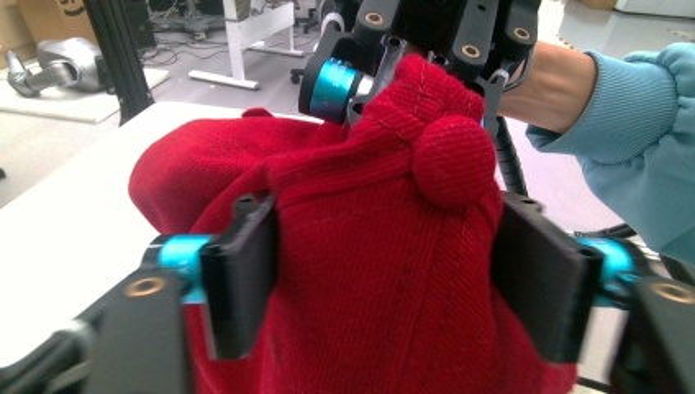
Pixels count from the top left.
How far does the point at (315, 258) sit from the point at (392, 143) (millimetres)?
32 millimetres
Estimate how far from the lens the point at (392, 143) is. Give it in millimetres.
83 millimetres
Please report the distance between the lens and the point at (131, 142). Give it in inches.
20.9 inches
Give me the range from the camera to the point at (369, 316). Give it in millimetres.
87 millimetres
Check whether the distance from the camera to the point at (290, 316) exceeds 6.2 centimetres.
yes
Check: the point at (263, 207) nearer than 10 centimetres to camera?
yes
